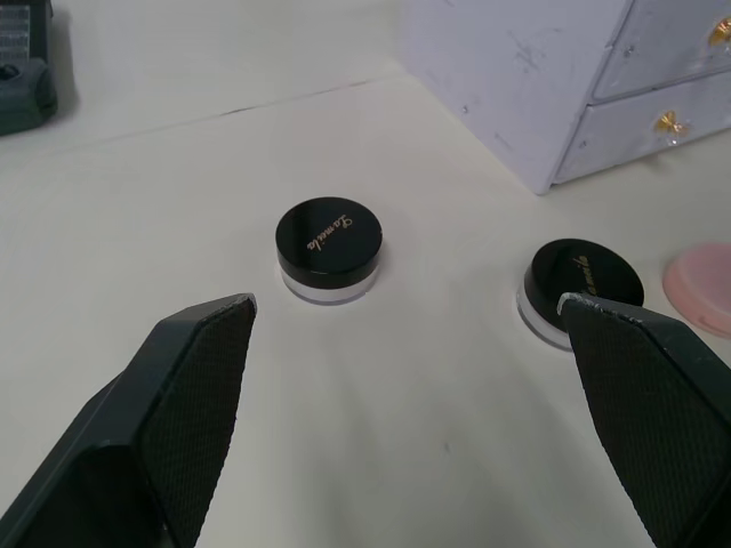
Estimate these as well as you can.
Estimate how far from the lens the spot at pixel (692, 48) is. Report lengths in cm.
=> 23.6
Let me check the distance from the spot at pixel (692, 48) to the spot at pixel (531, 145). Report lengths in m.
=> 0.092
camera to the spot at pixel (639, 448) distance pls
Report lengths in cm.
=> 7.3
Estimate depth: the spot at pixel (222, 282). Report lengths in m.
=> 0.229
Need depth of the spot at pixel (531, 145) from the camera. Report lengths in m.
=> 0.272
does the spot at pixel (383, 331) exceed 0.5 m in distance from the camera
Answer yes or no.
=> no
